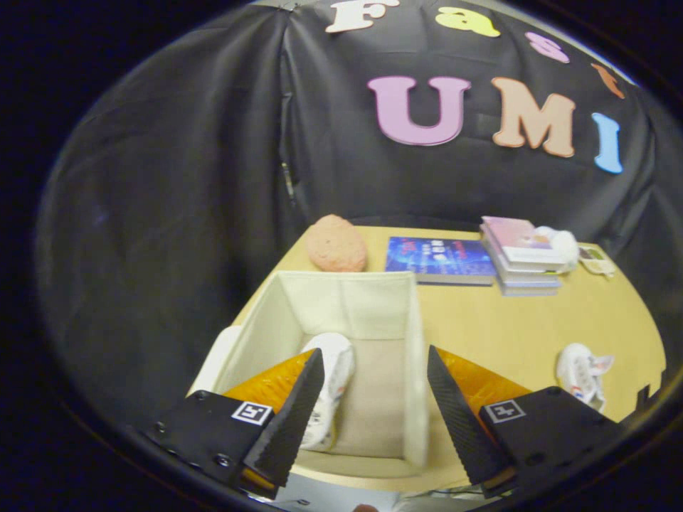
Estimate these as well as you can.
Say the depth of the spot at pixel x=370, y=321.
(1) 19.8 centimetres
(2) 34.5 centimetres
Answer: 2
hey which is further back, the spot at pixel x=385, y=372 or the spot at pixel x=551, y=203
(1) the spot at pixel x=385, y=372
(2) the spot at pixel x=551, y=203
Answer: 2
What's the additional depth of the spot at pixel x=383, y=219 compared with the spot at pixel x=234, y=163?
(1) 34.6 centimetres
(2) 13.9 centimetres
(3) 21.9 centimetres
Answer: 3
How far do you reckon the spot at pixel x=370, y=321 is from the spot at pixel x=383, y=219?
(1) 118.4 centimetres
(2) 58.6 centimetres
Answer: 2
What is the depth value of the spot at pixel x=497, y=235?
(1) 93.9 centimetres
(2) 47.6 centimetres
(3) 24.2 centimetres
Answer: 2
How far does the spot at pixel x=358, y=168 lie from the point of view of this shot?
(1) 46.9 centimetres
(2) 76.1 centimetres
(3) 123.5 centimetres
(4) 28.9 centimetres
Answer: 2
